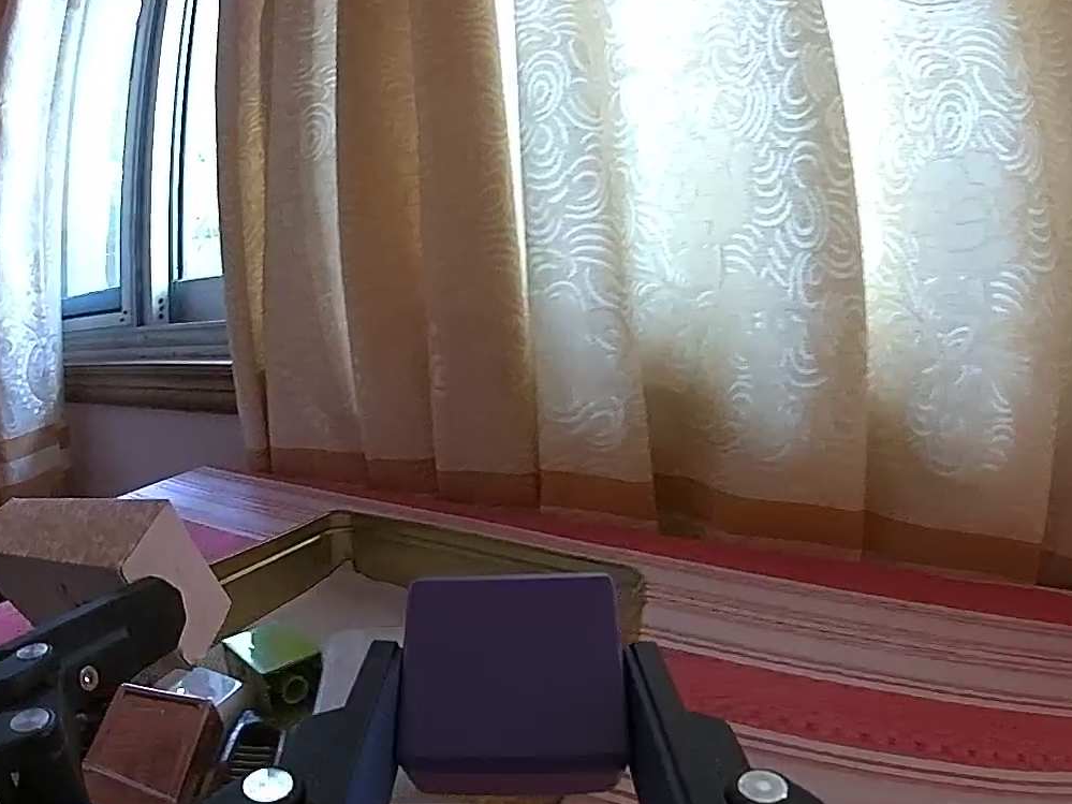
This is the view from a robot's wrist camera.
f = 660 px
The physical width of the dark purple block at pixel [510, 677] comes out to 4 cm.
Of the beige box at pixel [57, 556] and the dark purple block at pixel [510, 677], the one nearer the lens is the dark purple block.
